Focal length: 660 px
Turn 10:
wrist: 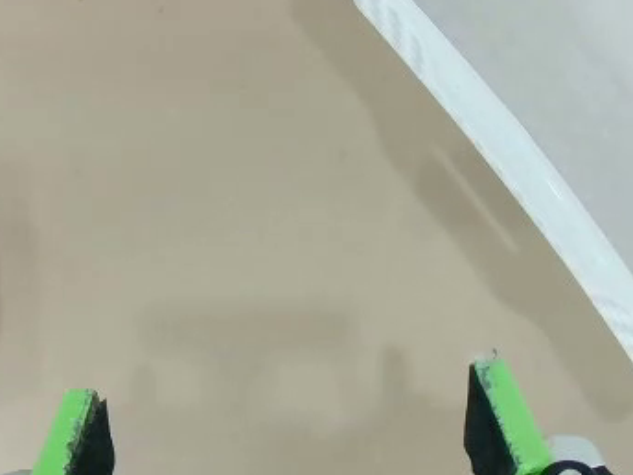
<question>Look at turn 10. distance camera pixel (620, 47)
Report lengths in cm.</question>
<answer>I'd estimate 25.2 cm.</answer>
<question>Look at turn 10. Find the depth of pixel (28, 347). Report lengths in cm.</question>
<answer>It's about 25.9 cm away.</answer>
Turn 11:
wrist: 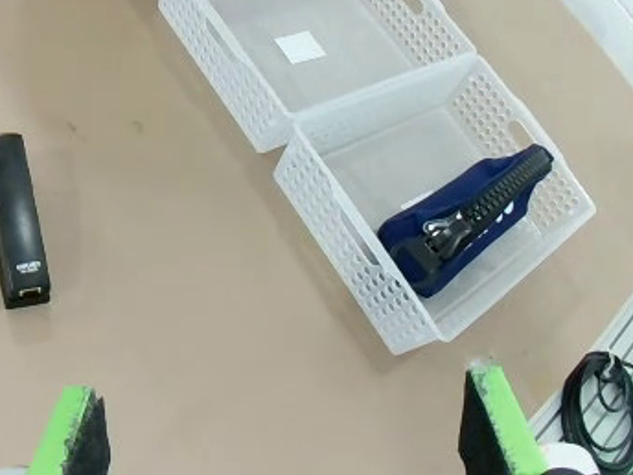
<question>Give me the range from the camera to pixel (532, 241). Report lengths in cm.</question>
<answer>Close to 69.5 cm.</answer>
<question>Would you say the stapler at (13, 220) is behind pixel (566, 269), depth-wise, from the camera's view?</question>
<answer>no</answer>
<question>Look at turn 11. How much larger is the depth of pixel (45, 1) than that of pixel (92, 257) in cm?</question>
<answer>I'd say 8.3 cm.</answer>
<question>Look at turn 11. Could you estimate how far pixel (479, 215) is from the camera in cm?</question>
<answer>It's 54.3 cm away.</answer>
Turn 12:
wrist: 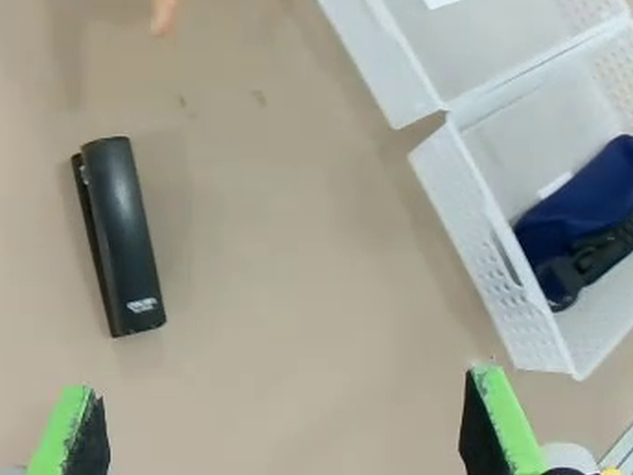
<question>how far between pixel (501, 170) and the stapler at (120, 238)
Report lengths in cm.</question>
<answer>About 33.3 cm apart.</answer>
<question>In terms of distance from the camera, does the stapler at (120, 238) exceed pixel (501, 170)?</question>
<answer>no</answer>
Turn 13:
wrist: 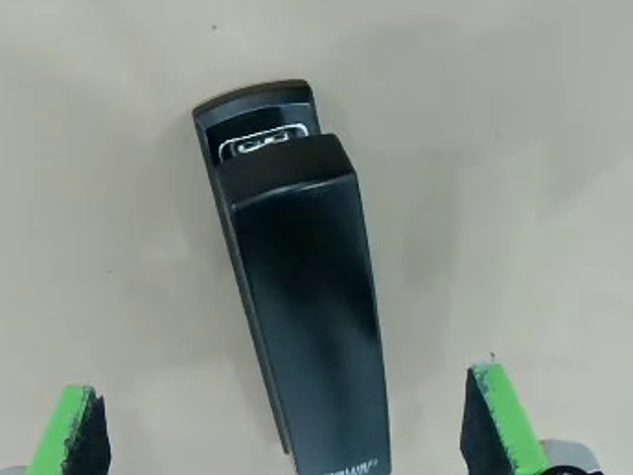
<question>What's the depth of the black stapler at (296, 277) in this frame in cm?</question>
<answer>About 14.0 cm.</answer>
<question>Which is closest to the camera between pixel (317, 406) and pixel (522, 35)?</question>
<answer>Looks like pixel (317, 406).</answer>
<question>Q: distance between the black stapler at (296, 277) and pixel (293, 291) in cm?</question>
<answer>0.4 cm</answer>
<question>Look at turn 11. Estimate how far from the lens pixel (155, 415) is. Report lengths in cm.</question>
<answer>Looks like 43.9 cm.</answer>
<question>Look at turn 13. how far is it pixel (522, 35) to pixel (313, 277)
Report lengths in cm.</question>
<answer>~10.5 cm</answer>
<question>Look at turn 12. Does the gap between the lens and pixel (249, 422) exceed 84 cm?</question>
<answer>no</answer>
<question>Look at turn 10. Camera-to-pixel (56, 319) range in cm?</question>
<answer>Depth: 25.9 cm.</answer>
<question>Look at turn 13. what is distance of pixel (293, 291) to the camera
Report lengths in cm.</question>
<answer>Approximately 14.1 cm.</answer>
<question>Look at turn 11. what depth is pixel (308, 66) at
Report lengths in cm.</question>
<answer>I'd estimate 66.9 cm.</answer>
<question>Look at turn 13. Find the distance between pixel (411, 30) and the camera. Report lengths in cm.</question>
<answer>Approximately 18.0 cm.</answer>
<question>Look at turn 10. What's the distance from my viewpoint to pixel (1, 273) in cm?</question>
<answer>That's 26.2 cm.</answer>
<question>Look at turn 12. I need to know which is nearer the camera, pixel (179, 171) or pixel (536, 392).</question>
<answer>Pixel (179, 171).</answer>
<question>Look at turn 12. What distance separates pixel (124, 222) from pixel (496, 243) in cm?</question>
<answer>Around 25.9 cm, point to point.</answer>
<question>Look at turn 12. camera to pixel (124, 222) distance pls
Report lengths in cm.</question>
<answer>It's 35.6 cm away.</answer>
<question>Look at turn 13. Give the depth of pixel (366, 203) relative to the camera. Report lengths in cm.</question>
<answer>Looks like 19.6 cm.</answer>
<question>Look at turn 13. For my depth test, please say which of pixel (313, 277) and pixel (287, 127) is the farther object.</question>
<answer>pixel (287, 127)</answer>
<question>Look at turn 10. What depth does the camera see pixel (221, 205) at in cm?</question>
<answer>Depth: 25.8 cm.</answer>
